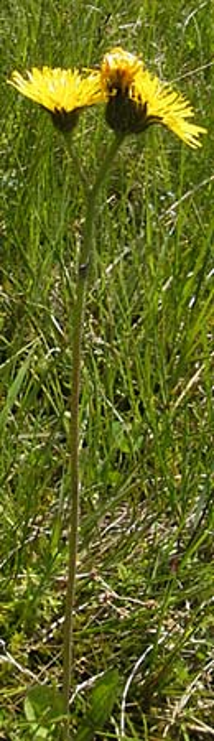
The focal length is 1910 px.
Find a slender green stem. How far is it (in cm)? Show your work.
Position in the image: (73, 424)
Edge pixels: (68, 735), (112, 142)
Span in the image = √((112 - 68)² + (735 - 142)²) = 595 px
Physical span ≈ 23.0 cm
Depth = focal length × physical span / span in the image = 1910 × 23.0 / 595 = 73.8 cm
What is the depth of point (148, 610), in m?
0.948
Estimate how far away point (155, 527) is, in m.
0.973
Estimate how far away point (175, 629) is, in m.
0.953
